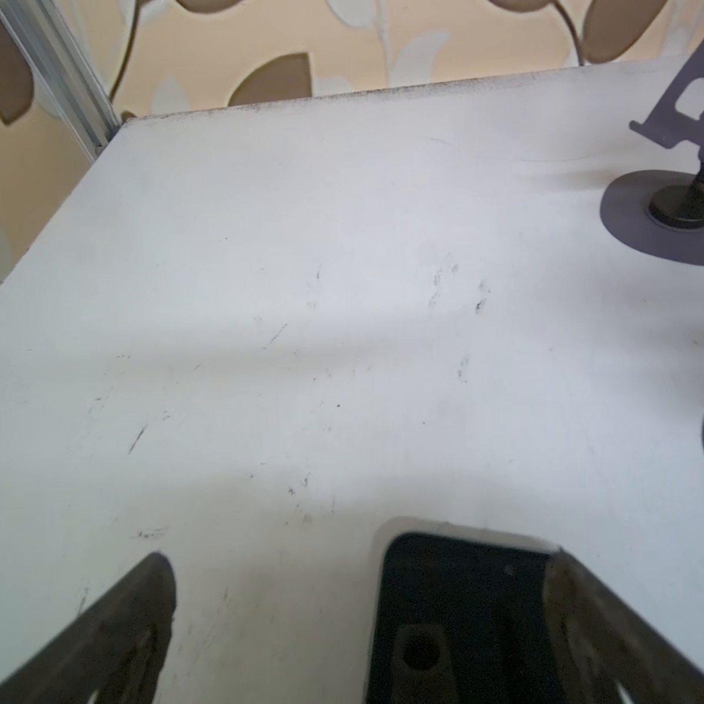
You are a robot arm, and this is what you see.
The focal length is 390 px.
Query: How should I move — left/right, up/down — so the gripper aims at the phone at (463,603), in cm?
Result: right 4, then down 5
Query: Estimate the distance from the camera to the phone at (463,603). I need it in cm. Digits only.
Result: 13
